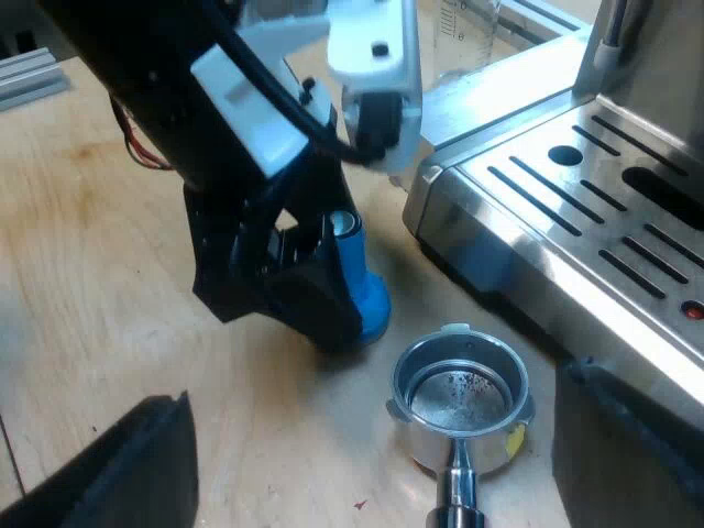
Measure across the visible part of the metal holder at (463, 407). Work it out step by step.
Real size ≈ 5.5 cm
Edge pixels: (408, 444), (533, 403)
Size in pixels = √((533 − 408)² + (444 − 403)²) = 132 px
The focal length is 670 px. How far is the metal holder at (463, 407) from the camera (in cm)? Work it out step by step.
Depth = focal length × real size ÷ size in pixels = 670 × 5.5 ÷ 132 = 27.9 cm
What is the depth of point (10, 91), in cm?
52.8
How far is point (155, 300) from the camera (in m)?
0.385
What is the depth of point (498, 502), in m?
0.295
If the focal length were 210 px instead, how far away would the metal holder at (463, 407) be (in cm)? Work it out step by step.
Depth = focal length × real size ÷ size in pixels = 210 × 5.5 ÷ 132 = 8.8 cm
